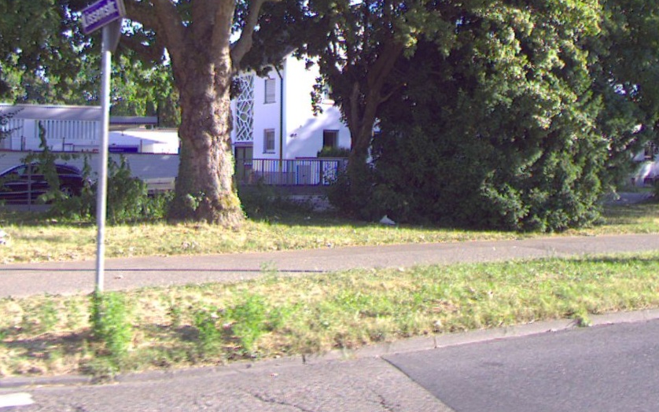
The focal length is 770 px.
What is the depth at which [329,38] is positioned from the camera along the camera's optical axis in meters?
21.3

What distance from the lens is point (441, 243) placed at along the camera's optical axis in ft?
46.3

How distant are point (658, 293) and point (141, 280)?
5909 millimetres

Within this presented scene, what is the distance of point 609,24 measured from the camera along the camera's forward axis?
20561 millimetres

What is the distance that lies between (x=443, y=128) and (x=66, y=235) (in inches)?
369

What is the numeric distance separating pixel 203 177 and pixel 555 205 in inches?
317

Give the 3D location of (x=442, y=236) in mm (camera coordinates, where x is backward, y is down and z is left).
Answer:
(-15447, 549, -2151)

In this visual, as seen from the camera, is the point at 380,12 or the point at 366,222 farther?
the point at 380,12

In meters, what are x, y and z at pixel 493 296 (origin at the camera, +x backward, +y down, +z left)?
(-8.24, 0.87, -1.64)

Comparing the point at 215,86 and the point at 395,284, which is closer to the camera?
the point at 395,284

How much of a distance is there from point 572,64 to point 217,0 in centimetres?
938

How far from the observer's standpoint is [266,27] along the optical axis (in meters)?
22.5

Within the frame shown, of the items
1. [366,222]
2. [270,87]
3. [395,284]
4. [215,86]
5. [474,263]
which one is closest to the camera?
[395,284]

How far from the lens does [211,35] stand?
14.8 metres

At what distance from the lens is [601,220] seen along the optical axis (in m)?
19.7

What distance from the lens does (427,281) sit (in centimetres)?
853

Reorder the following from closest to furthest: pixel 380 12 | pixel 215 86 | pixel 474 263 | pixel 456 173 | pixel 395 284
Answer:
1. pixel 395 284
2. pixel 474 263
3. pixel 215 86
4. pixel 456 173
5. pixel 380 12

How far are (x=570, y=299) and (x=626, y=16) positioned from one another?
664 inches

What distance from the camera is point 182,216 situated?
15.1 meters

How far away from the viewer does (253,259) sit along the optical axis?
11.3 m

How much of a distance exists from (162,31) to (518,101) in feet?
26.6

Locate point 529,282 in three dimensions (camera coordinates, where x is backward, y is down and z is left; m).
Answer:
(-9.09, 0.81, -2.21)
